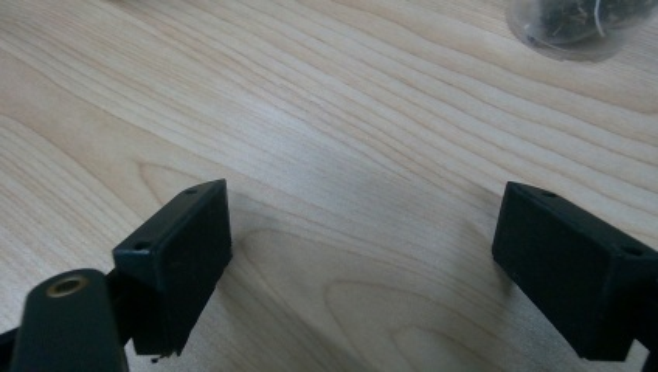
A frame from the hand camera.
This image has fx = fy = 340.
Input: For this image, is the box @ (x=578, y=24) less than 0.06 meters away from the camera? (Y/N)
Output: N
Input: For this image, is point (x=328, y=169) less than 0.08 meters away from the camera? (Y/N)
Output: N
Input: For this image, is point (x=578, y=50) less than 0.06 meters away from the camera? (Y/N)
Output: N
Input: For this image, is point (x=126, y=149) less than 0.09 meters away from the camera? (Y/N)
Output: N
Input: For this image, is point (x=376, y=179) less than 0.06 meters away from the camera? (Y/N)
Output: N
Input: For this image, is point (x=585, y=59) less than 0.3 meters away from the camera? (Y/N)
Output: Y
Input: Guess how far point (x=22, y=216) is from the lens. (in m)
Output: 0.108
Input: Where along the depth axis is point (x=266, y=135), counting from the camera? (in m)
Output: 0.122
